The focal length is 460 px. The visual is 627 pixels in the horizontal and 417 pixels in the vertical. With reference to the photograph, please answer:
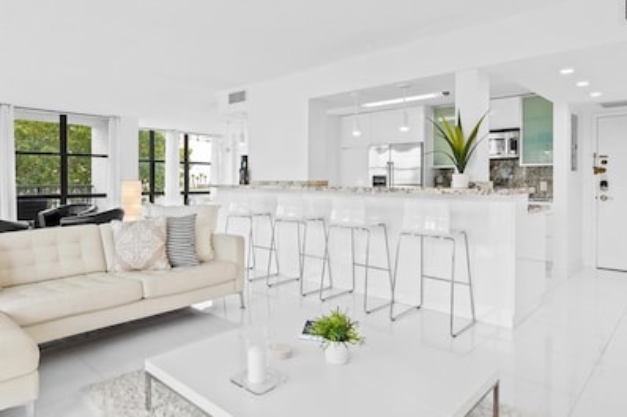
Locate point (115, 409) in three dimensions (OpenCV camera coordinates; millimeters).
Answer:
(-975, 986, 2151)

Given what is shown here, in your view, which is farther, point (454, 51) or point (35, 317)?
point (454, 51)

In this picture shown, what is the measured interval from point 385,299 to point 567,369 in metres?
1.76

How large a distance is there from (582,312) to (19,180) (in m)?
8.43

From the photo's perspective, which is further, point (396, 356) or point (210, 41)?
point (210, 41)

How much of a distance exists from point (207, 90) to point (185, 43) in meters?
2.18

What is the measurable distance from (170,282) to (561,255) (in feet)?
16.0

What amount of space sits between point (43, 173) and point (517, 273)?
789 centimetres

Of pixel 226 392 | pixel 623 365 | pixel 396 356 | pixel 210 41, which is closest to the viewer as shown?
pixel 226 392

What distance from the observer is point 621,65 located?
166 inches

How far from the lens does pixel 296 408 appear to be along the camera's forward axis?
1.76m

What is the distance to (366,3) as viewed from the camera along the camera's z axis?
3.51 m

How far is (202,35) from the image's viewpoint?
13.1ft

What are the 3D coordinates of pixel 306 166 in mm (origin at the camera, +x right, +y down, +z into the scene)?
(-124, -526, 5566)

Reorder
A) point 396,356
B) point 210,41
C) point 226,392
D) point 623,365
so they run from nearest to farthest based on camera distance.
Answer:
point 226,392 < point 396,356 < point 623,365 < point 210,41

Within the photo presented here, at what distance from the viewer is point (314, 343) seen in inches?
93.8

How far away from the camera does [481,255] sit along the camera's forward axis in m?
4.18

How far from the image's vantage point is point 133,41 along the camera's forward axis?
4080 millimetres

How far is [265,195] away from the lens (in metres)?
5.60

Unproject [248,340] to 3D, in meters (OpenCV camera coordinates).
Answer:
(-0.36, 0.69, 2.40)

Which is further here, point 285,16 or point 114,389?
point 285,16

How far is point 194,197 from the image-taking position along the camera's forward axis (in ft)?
37.3

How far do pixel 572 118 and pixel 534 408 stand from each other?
4.66m
